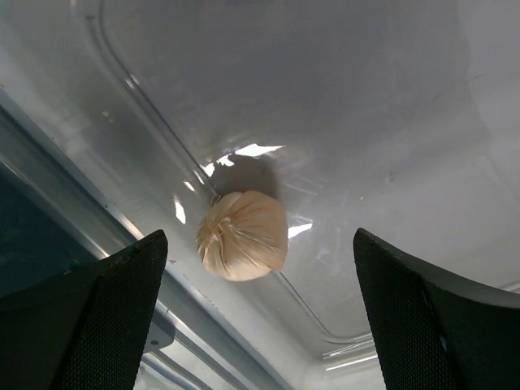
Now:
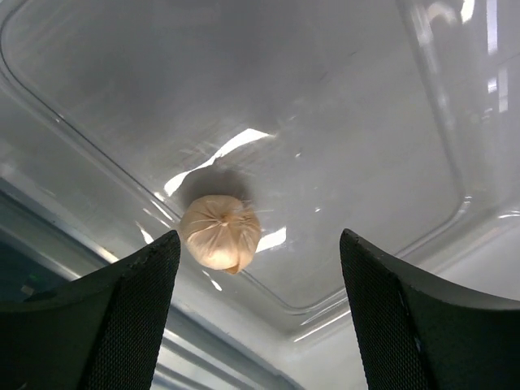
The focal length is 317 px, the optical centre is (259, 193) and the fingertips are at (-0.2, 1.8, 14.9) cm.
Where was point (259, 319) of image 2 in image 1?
[294, 340]
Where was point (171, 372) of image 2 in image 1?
[187, 373]
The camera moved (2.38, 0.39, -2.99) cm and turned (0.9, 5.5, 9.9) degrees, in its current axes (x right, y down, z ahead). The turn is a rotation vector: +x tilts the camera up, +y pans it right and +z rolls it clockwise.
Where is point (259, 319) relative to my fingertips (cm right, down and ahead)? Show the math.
Match in image 1: (294, 340)
Lens distortion: small
Without the rotation = (294, 340) rotated by (-0.9, -5.5, -9.9) degrees = (289, 339)
Disparity in x = 289 - 259 = 30 px
Pixels from centre = 289 - 259 = 30 px
Depth = (focal length * move right - pixels from centre * move ahead) / disparity = (317 * 2.38 - 30 * (-2.99)) / 30 = (754.46 - (-89.7)) / 30 = 844.16 / 30 = 28.1 cm
Right of the camera = (x - centre x) * depth / focal length = (259 - 259) * 28.1 / 317 = 0.0 cm
Down from the camera = (y - centre y) * depth / focal length = (319 - 193) * 28.1 / 317 = 11.2 cm
Offset = (right, down, depth) - fingertips = (0.0, 11.2, 28.1) - (-0.2, 1.8, 14.9) = (0.2, 9.4, 13.2) cm
Between the fingers? no
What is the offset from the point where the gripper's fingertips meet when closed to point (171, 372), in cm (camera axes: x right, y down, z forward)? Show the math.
Match in image 1: (187, 373)
Lens distortion: small
Without the rotation = (187, 373) rotated by (-0.9, -5.5, -9.9) degrees = (187, 396)
Disparity in y = 396 - 372 = 24 px
Pixels from centre = 396 - 193 = 203 px
Depth = (focal length * move down - pixels from centre * move ahead) / disparity = (317 * 0.39 - 203 * (-2.99)) / 24 = (123.63 - (-606.97)) / 24 = 730.6 / 24 = 30.4 cm
Right of the camera: about -8.5 cm
Down from the camera: about 17.4 cm
Offset = (right, down, depth) - fingertips = (-8.5, 17.4, 30.4) - (-0.2, 1.8, 14.9) = (-8.3, 15.6, 15.5) cm
Between the fingers? no
